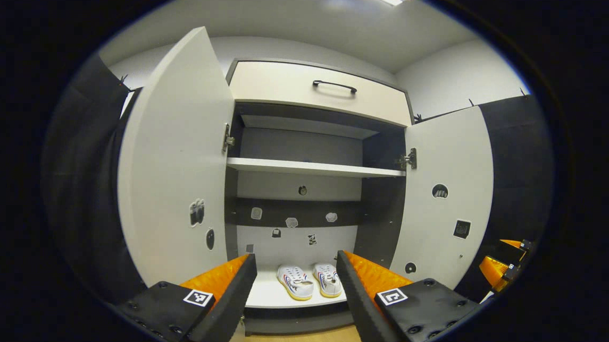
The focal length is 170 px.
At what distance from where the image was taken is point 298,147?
26.09 inches

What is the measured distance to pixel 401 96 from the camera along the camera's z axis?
48.3cm

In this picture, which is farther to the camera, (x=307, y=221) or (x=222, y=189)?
(x=307, y=221)

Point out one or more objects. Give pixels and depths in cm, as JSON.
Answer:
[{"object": "shoe cabinet", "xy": [316, 90], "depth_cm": 39.5}]

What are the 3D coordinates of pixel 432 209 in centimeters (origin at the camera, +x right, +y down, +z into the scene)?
(35.2, 11.3, 35.6)

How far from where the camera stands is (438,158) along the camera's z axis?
35.6 centimetres

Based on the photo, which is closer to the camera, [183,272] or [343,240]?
[183,272]

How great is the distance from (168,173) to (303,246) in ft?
2.133

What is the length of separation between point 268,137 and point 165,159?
524 mm

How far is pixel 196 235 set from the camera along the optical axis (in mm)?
189

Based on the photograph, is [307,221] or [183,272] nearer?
[183,272]

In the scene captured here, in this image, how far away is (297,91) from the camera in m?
0.382

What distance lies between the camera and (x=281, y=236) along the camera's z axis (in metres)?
0.626

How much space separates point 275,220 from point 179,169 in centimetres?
52.2

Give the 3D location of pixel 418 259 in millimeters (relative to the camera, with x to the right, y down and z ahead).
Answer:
(339, 285, 349)

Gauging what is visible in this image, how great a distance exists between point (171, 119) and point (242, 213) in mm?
529

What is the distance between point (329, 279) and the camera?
0.456 metres

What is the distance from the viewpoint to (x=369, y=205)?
0.660 meters
